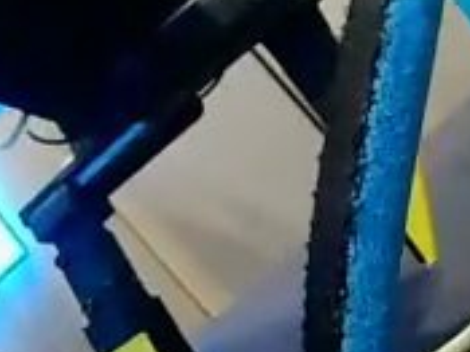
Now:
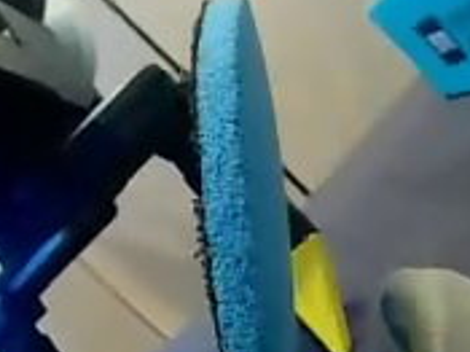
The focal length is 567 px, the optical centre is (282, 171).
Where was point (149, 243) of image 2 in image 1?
[207, 224]
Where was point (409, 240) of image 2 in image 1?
out of view
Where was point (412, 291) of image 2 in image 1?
out of view
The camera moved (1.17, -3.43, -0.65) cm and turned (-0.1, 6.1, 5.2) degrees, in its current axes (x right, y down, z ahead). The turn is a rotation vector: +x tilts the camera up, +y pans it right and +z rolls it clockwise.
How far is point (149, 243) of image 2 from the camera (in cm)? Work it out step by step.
Same point in image 1: (207, 224)
Lens distortion: small
Without the rotation = (207, 224) rotated by (0.1, -6.1, -5.2) degrees = (150, 234)
Shift in y = 234 − 243 = -9 px, too small to triangulate
Estimated depth ≈ 172.9 cm
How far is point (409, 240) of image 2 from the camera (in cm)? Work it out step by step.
Same point in image 1: out of view, so can't triangulate
Estimated depth ≈ 43.9 cm
